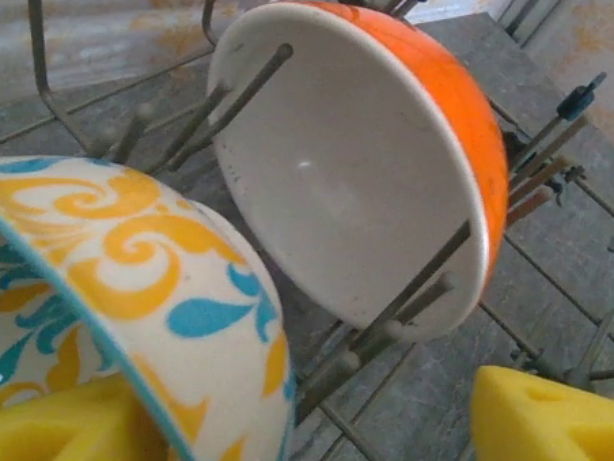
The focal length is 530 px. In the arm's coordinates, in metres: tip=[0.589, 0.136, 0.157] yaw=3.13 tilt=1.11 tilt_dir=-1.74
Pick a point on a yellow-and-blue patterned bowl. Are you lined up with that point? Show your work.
Yellow-and-blue patterned bowl: at (128, 265)
Where the gripper would land if it went straight down: (302, 413)
Gap right in the picture ≈ -0.036 m
Gap up in the picture ≈ 0.013 m
Picture right, in the arm's axes = (cos(yaw), sin(yaw)) = (cos(3.13), sin(3.13)) = (-1.000, 0.012)
Picture up, in the arm's axes = (-sin(yaw), cos(yaw)) = (-0.012, -1.000)
Move = gap right × picture right + gap up × picture up = -0.036 × (-1.000, 0.012) + 0.013 × (-0.012, -1.000) = (0.036, -0.013) m
Target = tip + move = (0.589, 0.136) + (0.036, -0.013) = (0.625, 0.123) m
Length of the move = √(0.036² + (-0.013)²) = 0.038 m
Lined up (within 0.02 m)? 0.038 ≥ 0.02, so no
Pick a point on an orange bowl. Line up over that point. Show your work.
Orange bowl: at (425, 128)
Where the gripper would land if it went straight down: (302, 413)
Gap right in the picture ≈ 0.024 m
Gap up in the picture ≈ 0.063 m
Picture right, in the arm's axes = (cos(yaw), sin(yaw)) = (cos(3.13), sin(3.13)) = (-1.000, 0.012)
Picture up, in the arm's axes = (-sin(yaw), cos(yaw)) = (-0.012, -1.000)
Move = gap right × picture right + gap up × picture up = 0.024 × (-1.000, 0.012) + 0.063 × (-0.012, -1.000) = (-0.025, -0.063) m
Target = tip + move = (0.589, 0.136) + (-0.025, -0.063) = (0.564, 0.073) m
Length of the move = √((-0.025)² + (-0.063)²) = 0.068 m
Lined up before the move (within 0.02 m)? 0.068 ≥ 0.02, so no
